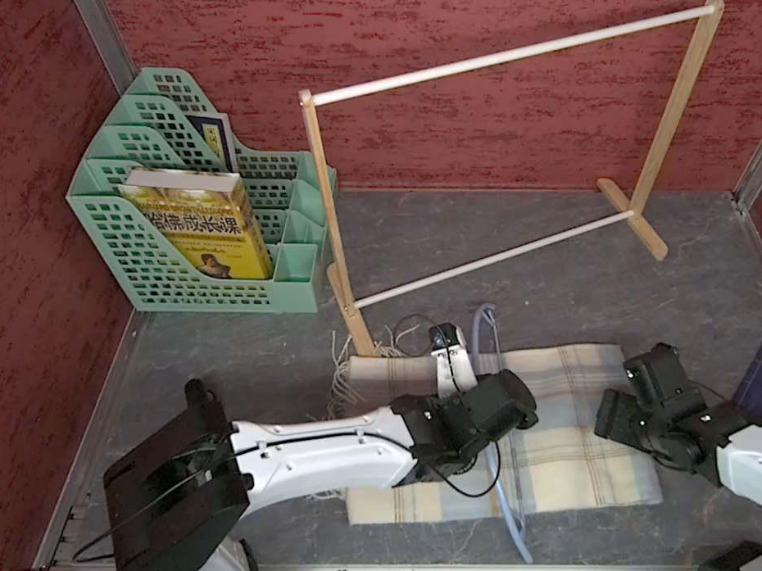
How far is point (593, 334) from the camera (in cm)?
102.7
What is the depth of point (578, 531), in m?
0.824
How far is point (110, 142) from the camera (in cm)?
96.6
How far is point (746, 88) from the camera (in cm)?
107.8
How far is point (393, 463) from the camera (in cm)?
55.0
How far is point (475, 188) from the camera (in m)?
1.251
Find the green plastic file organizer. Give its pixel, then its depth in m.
(187, 219), 0.901 m
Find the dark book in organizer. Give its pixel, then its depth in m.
(216, 127), 1.102 m
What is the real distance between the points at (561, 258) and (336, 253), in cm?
45.5
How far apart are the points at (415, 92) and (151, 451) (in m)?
0.784
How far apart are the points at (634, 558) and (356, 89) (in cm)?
71.8
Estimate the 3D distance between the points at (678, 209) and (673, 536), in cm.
63.6
